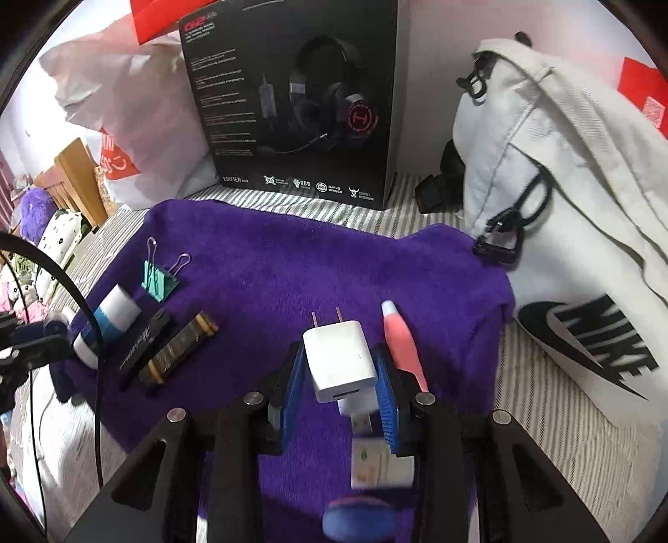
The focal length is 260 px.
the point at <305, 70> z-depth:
0.15 meters.
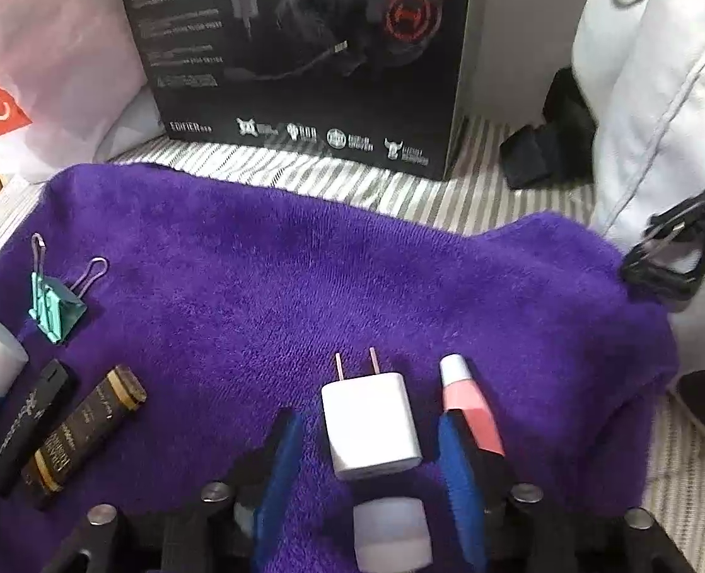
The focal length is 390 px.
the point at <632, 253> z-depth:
0.10 meters.
